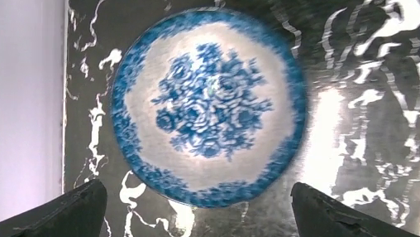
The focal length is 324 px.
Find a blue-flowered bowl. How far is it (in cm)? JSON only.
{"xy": [210, 105], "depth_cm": 23.0}
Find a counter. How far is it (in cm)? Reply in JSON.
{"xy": [384, 152], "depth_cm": 24.1}
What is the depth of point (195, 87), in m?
0.227
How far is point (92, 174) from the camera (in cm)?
26.9
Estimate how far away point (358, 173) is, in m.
0.247
